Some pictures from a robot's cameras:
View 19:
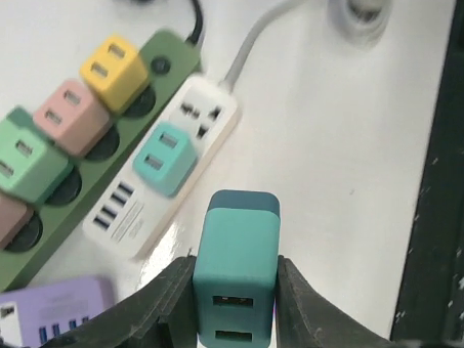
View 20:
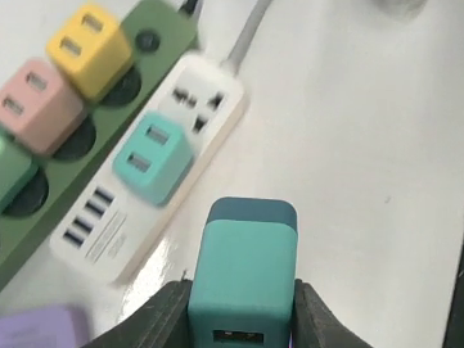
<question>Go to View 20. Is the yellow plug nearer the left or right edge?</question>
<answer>left</answer>
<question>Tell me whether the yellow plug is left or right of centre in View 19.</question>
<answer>left</answer>
